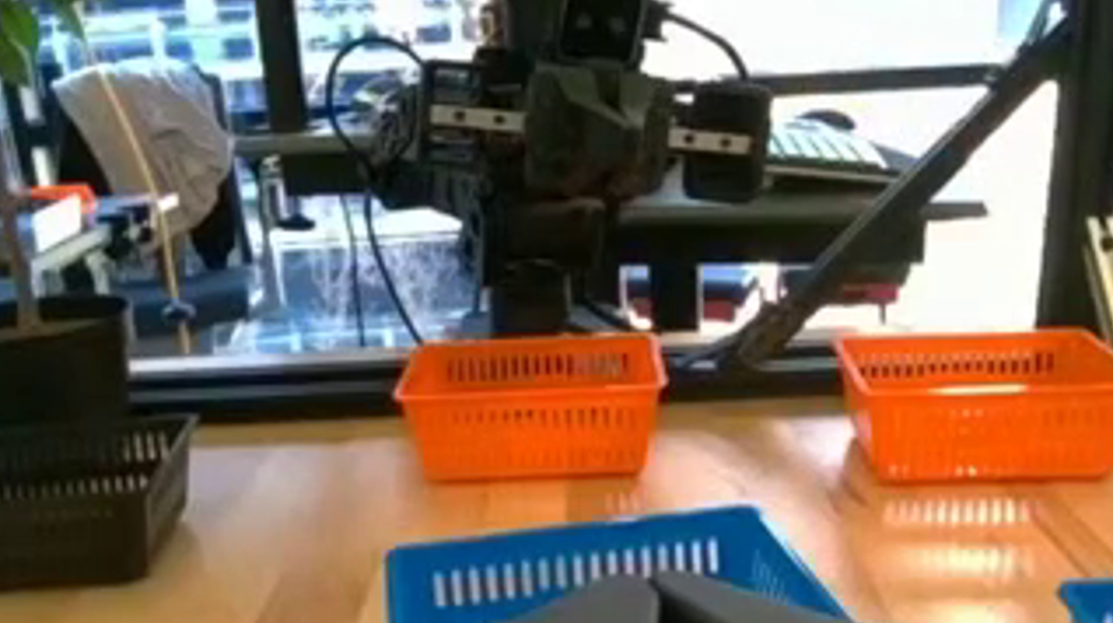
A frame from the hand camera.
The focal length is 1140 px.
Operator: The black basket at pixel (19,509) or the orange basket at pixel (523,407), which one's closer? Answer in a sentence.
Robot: Between the orange basket at pixel (523,407) and the black basket at pixel (19,509), the one more in the foreground is the black basket.
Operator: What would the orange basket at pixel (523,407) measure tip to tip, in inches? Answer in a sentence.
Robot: From one end to the other, the orange basket at pixel (523,407) is roughly 5.8 in.
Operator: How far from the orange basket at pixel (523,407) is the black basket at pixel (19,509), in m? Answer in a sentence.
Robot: distance from the black basket at pixel (19,509) to the orange basket at pixel (523,407) is roughly 0.277 m
